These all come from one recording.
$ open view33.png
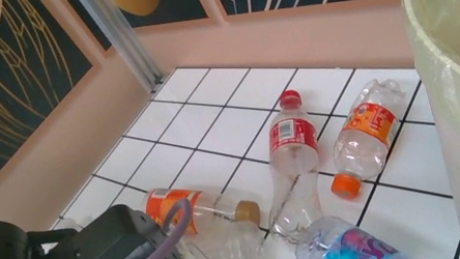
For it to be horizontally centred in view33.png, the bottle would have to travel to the left.
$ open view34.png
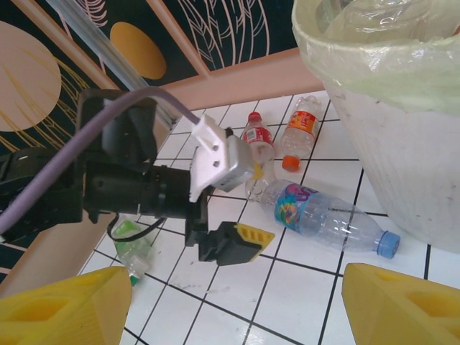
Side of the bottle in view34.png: right.
